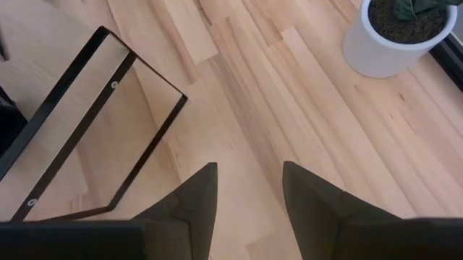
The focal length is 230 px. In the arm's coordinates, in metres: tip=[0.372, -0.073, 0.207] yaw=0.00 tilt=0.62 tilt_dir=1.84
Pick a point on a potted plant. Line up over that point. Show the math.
Potted plant: pixel (399, 27)
Spot straight below the gripper: (267, 182)
Gap right in the image ~ 0.155 m
Gap up in the image ~ 0.168 m
Image right, in the arm's axes = (cos(yaw), sin(yaw)) = (cos(0.00), sin(0.00)) = (1.000, 0.000)
Image up, in the arm's axes = (-sin(yaw), cos(yaw)) = (0.000, 1.000)
Move = gap right * image right + gap up * image up = 0.155 * (1.000, 0.000) + 0.168 * (0.000, 1.000) = (0.155, 0.168) m
New position = tip + move = (0.372, -0.073) + (0.155, 0.168) = (0.527, 0.095) m
Distance to move = sqrt(0.155**2 + 0.168**2) = 0.229 m
Already lined up (within 0.02 m)? 0.229 >= 0.02, so no
